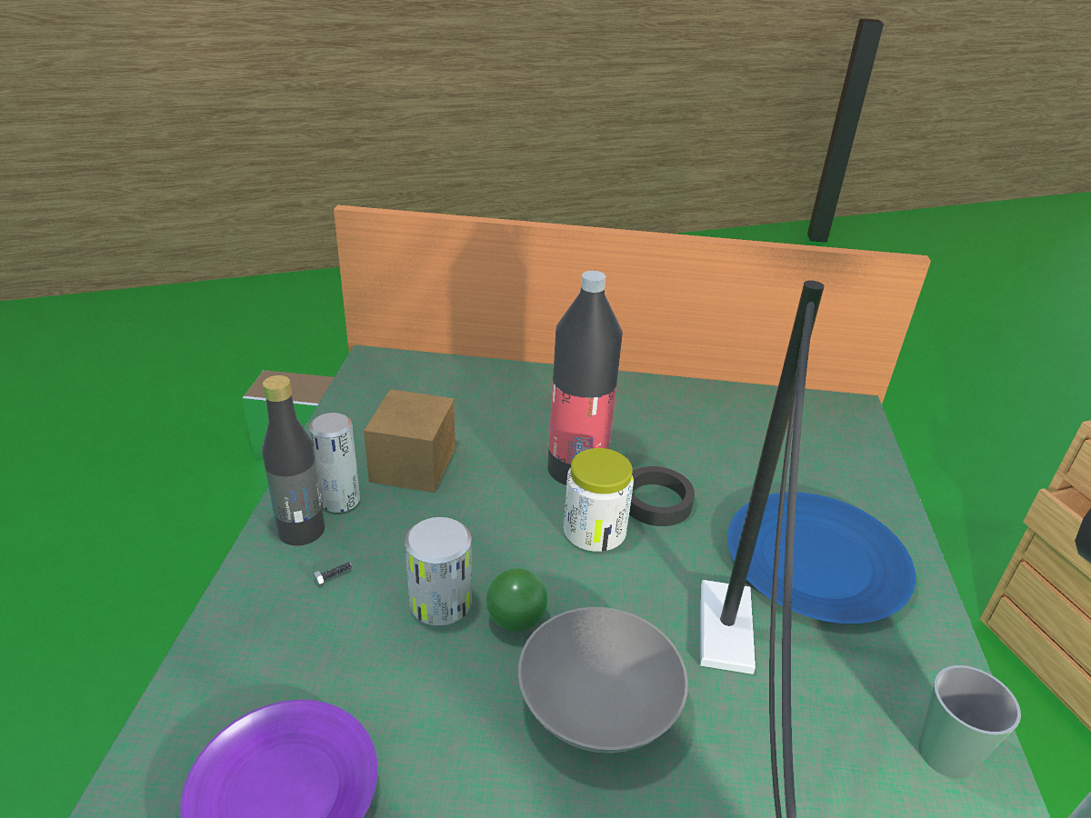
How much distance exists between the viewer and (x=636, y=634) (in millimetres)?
910

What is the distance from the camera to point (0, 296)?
2.823m

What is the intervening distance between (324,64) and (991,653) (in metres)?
2.608

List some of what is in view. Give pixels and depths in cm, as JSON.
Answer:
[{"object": "plate", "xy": [831, 560], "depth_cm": 106.4}]

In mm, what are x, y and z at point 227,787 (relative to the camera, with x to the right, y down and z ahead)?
(-302, 360, 774)

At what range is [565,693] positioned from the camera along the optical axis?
0.879m

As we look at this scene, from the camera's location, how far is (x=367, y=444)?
3.661 feet

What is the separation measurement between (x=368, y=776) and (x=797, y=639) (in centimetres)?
50.6

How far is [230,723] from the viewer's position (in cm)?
81.0

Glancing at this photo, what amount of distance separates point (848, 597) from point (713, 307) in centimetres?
53.1

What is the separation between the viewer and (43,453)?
2168 millimetres

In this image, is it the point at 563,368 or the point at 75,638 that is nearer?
the point at 563,368

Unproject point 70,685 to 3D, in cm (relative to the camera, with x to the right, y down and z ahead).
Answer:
(-92.8, 54.1, 159.2)

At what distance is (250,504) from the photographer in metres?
2.039

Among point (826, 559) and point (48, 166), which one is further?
point (48, 166)

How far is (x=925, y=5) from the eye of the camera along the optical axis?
339.8 cm

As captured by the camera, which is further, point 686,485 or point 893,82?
point 893,82

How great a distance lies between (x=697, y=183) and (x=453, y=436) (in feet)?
8.653
